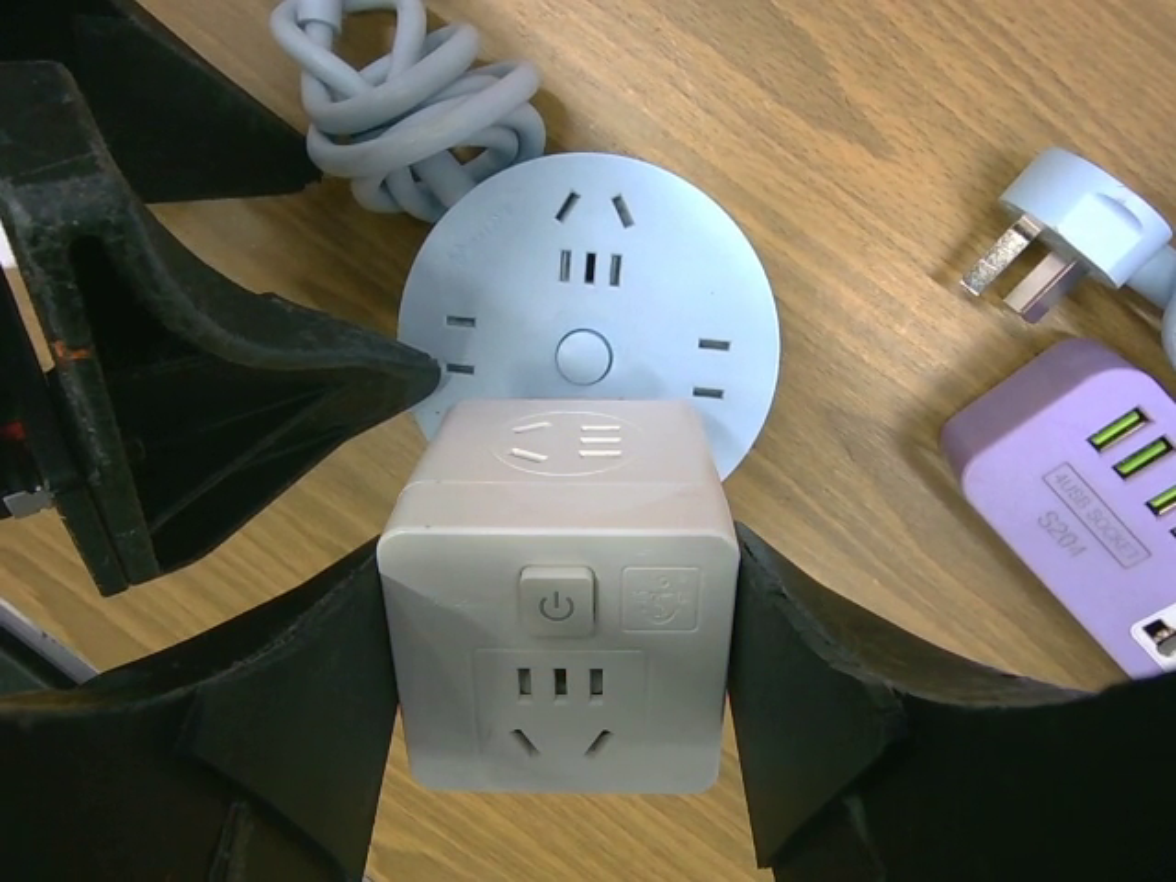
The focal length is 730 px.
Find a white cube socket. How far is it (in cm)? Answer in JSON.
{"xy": [561, 625], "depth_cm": 11.9}
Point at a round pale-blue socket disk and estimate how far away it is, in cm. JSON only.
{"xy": [588, 313], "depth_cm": 18.6}
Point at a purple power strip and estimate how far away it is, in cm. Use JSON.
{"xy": [1085, 497], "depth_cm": 17.6}
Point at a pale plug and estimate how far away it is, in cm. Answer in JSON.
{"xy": [1085, 230], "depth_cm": 16.3}
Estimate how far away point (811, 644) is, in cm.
8.5
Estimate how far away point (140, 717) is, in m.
0.061
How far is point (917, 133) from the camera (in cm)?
19.3
